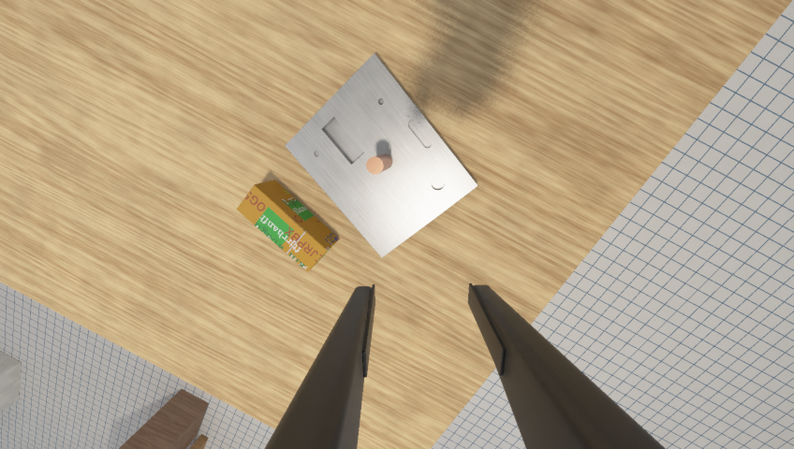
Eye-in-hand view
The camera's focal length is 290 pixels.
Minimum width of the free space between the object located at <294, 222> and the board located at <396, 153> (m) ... 0.036
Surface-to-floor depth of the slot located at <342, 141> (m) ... 0.010
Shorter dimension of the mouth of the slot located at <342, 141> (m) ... 0.023
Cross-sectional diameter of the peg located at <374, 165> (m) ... 0.019
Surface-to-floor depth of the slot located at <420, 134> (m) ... 0.005
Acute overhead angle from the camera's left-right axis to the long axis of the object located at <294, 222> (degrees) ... 43
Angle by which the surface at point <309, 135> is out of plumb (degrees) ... 90
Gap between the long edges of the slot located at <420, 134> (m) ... 0.011
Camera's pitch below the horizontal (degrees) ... 72
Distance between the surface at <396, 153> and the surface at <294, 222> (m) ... 0.157
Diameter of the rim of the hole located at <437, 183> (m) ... 0.017
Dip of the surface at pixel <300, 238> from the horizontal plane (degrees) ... 0
